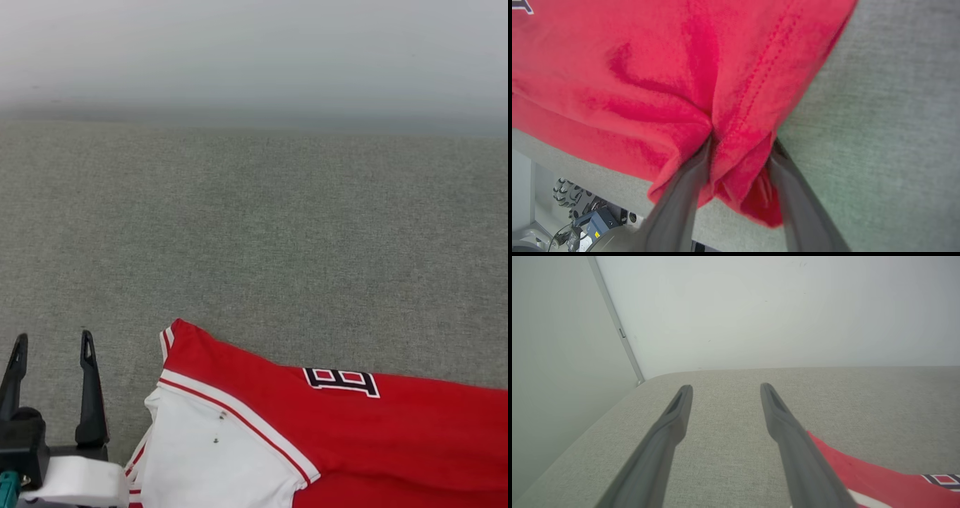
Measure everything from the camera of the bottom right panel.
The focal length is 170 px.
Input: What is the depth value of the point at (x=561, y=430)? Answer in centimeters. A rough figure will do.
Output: 47 centimeters
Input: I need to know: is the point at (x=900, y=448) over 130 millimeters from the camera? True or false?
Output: true
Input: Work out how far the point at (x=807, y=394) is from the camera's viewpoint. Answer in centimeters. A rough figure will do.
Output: 33 centimeters
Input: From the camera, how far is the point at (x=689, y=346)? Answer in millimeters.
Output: 677 millimeters
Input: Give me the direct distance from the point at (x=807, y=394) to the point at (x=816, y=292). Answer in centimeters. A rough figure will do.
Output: 36 centimeters
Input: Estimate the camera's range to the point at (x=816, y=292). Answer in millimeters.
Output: 514 millimeters
